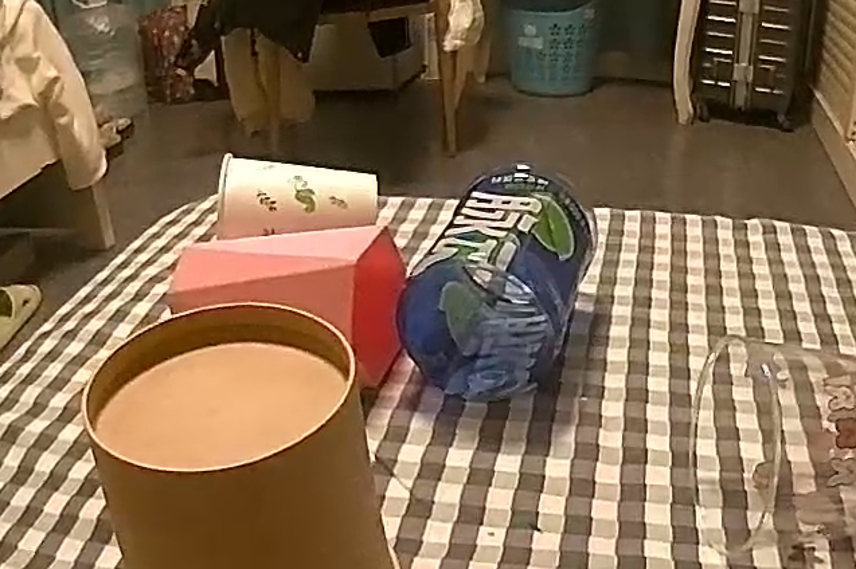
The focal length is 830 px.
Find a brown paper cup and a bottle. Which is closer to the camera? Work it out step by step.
Brown paper cup: at (237, 470), depth ≈ 17.8 cm
Bottle: at (483, 313), depth ≈ 31.4 cm
Depths: 17.8 < 31.4
Closer to the camera: brown paper cup
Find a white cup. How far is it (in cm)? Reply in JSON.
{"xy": [266, 197], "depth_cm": 39.2}
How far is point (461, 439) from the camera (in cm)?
32.7
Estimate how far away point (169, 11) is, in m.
2.564
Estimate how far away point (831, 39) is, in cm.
217.6
